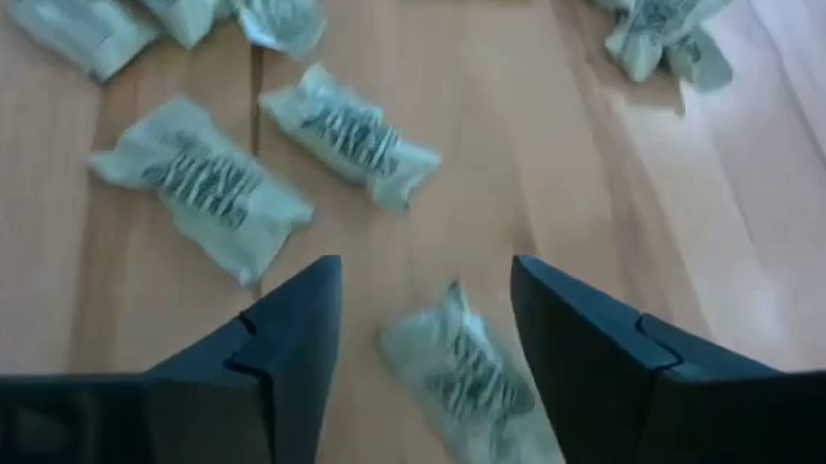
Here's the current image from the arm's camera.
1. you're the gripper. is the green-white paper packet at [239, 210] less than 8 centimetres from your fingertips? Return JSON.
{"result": true}
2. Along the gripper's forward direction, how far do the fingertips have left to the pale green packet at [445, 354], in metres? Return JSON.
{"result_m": 0.008}
